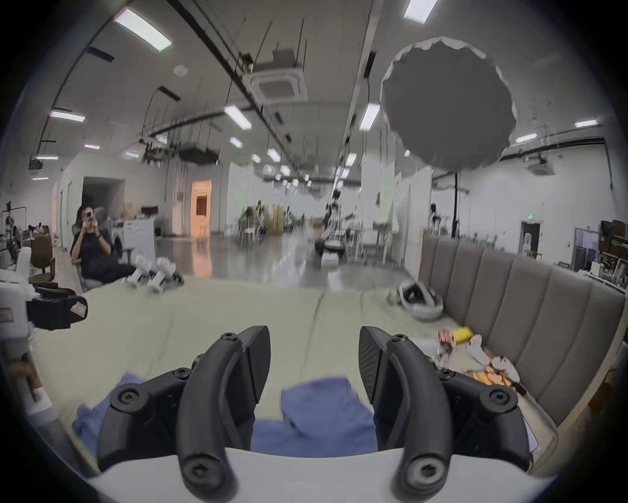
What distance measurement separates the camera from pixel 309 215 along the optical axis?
23.972ft

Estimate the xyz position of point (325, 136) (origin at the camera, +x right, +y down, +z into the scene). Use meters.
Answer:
(0.463, -4.750, 6.695)

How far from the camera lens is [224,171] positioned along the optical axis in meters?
6.58

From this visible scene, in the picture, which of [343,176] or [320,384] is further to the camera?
[343,176]

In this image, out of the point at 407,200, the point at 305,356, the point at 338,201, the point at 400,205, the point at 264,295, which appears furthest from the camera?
the point at 338,201

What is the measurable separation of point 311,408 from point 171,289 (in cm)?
96.1

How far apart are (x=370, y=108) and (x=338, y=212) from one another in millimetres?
2544

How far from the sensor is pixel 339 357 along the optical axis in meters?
0.51

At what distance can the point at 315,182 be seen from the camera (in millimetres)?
7278

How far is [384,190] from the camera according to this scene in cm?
410.1

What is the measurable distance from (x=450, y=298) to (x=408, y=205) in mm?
2970

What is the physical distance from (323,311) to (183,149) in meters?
7.31

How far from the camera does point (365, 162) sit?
559.7 cm

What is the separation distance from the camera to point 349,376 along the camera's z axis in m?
0.42

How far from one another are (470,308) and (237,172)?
801.3cm

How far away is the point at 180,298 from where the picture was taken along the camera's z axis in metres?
0.76

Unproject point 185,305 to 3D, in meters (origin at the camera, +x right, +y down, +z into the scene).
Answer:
(-0.592, 0.246, 0.705)

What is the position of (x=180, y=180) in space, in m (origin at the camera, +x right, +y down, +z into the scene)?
(-5.419, -2.881, 5.940)

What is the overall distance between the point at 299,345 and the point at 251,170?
25.861ft

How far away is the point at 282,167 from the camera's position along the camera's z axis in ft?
24.20

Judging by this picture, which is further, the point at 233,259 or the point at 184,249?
the point at 184,249

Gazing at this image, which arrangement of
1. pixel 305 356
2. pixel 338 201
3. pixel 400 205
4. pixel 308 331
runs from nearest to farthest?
pixel 305 356 → pixel 308 331 → pixel 400 205 → pixel 338 201

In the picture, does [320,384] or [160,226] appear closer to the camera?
[320,384]
